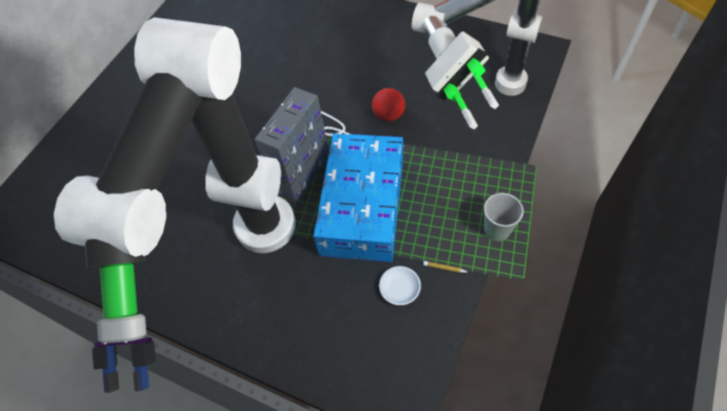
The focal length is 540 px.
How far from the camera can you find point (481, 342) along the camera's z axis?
1.738 meters

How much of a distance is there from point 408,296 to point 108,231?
0.585m

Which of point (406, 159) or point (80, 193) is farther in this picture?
point (406, 159)

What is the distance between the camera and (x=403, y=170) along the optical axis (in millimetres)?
1257

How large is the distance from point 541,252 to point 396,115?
2.895ft

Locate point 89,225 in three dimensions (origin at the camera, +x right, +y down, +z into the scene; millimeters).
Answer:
(-373, 27, 741)

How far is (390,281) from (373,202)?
0.544ft

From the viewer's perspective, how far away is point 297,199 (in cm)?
122.3

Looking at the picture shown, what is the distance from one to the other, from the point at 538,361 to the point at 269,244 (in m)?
1.011

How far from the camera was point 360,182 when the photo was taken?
1.138 metres

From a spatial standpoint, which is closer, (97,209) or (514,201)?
(97,209)

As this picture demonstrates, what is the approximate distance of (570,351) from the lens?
1.459 m

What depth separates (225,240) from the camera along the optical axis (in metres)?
1.197

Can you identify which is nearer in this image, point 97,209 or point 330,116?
point 97,209

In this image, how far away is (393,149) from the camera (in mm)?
1176

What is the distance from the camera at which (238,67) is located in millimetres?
810

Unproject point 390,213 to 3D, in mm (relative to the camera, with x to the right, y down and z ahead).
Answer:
(54, 16, 1096)
